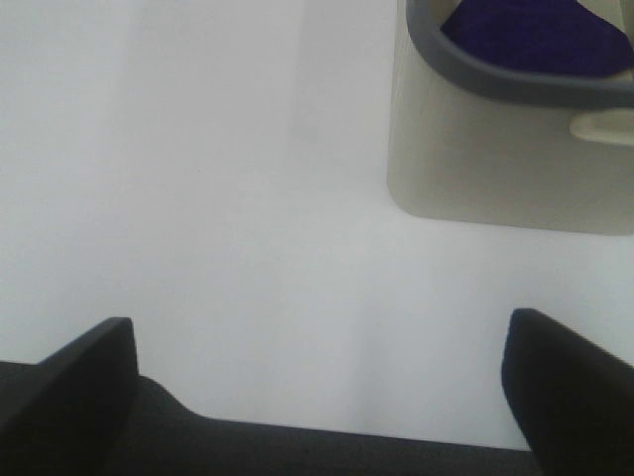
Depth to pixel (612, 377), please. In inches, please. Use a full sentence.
The depth of pixel (612, 377) is 3.4 in.
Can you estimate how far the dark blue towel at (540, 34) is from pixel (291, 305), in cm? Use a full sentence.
The real-world distance between pixel (291, 305) and the dark blue towel at (540, 34) is approximately 33.7 cm.
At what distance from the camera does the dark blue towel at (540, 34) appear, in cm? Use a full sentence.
Relative to the camera, the dark blue towel at (540, 34) sits at a depth of 46.3 cm.
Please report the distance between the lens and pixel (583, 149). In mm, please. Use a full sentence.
Seen from the camera, pixel (583, 149) lies at a depth of 260 mm.
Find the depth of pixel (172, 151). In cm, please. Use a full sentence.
The camera sees pixel (172, 151) at a depth of 43.6 cm.
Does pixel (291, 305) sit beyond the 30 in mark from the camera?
No
